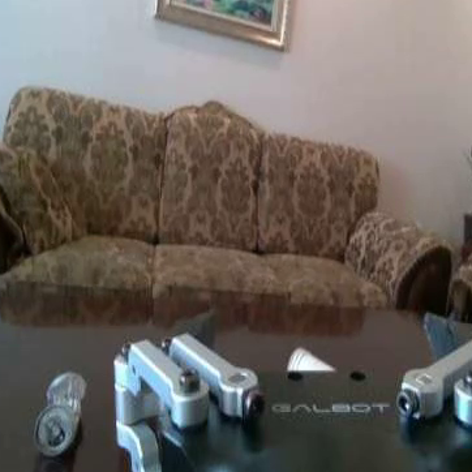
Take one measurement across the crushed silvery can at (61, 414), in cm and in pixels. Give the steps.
True size ≈ 5.8 cm
Edges: (42, 411), (80, 418)
Size in pixels = √((80 − 42)² + (418 − 411)²) = 39 px
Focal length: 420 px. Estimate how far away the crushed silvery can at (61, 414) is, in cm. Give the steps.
Depth = focal length × true size / size in pixels = 420 × 5.8 / 39 = 62.5 cm
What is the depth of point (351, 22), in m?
2.894
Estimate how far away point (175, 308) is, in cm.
127.3
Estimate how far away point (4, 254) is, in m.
1.591
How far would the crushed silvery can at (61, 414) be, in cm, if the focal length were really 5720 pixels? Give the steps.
Depth = focal length × true size / size in pixels = 5720 × 5.8 / 39 = 850.7 cm
